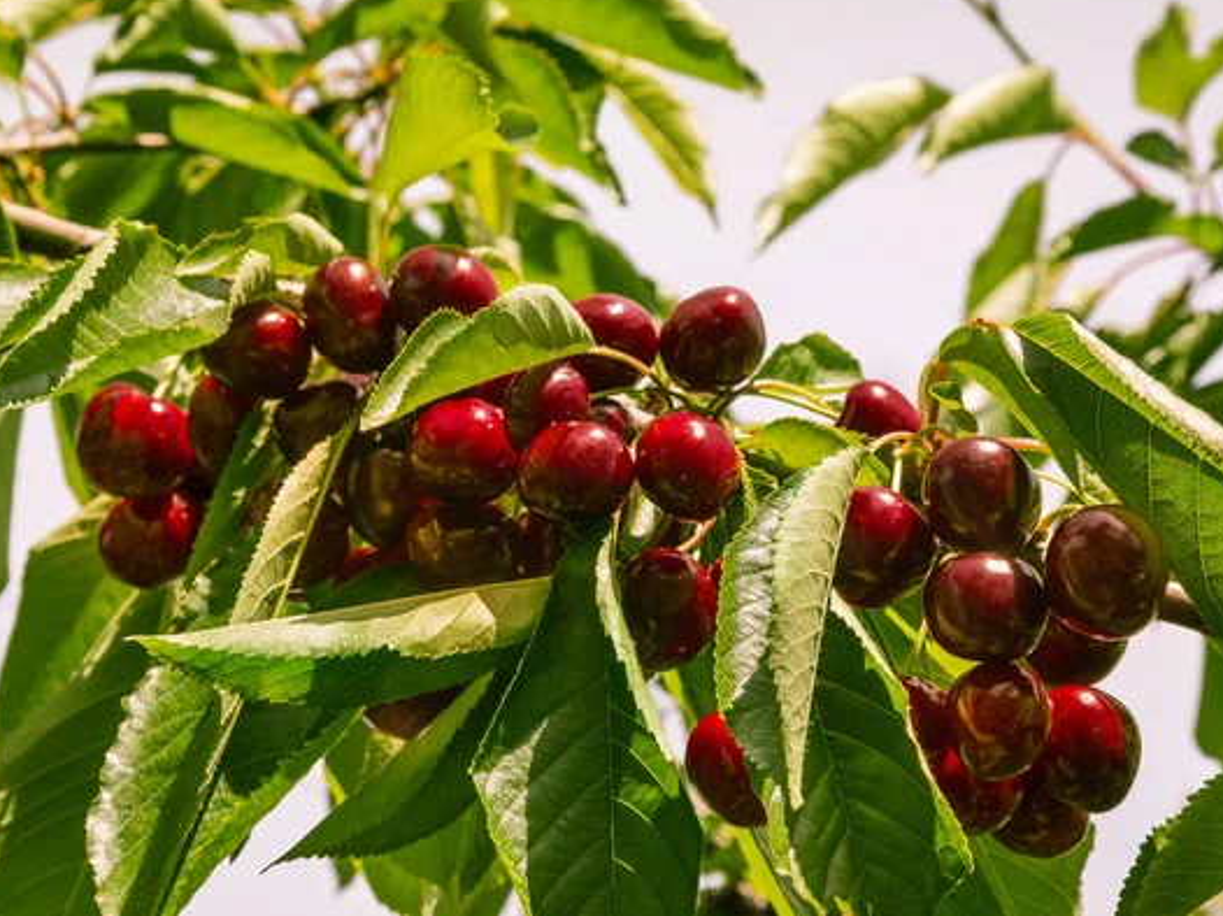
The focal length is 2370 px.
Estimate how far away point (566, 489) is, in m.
0.47
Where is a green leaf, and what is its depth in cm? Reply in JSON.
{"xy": [782, 617], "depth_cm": 41.7}
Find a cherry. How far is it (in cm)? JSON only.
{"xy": [1107, 570], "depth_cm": 46.1}
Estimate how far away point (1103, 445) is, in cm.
46.7
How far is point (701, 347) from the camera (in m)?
0.53
